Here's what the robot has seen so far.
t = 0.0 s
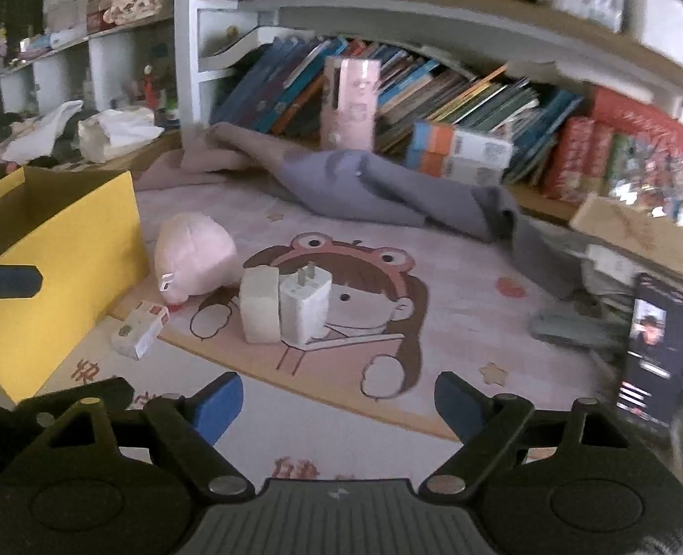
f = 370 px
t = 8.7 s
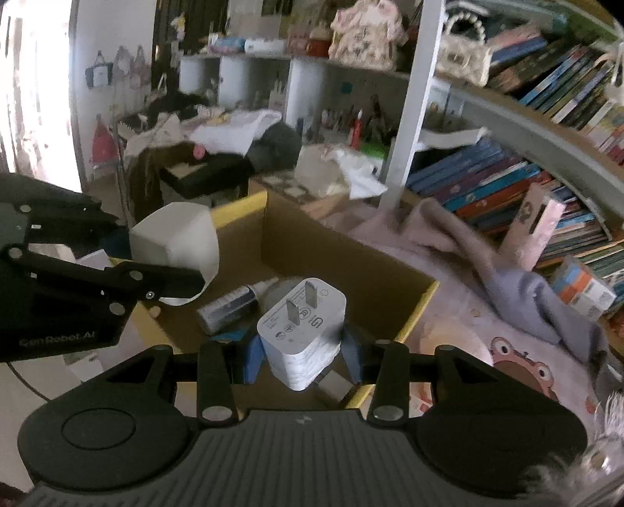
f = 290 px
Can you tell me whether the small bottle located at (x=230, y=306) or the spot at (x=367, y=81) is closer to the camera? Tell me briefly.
The small bottle located at (x=230, y=306), I think.
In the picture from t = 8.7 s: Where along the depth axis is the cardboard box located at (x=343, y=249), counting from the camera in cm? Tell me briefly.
Approximately 33.0 centimeters.
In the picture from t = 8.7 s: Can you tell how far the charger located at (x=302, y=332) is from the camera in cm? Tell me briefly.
Estimated at 12.0 centimeters.
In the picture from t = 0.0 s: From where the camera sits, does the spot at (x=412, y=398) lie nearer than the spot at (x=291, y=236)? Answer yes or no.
Yes.
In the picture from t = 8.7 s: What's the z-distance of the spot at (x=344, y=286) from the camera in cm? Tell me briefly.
34.9 centimeters or so.
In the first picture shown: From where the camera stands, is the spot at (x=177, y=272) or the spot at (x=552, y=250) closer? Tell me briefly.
The spot at (x=177, y=272) is closer to the camera.
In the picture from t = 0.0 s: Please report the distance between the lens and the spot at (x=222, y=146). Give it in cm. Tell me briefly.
Close to 55.6 centimeters.
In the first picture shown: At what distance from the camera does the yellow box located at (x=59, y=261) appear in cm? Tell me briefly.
Roughly 24.7 centimeters from the viewpoint.
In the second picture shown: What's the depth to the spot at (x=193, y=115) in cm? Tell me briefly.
Looks like 80.3 centimeters.
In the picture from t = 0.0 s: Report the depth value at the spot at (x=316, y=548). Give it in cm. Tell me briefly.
Depth: 4.1 centimeters.
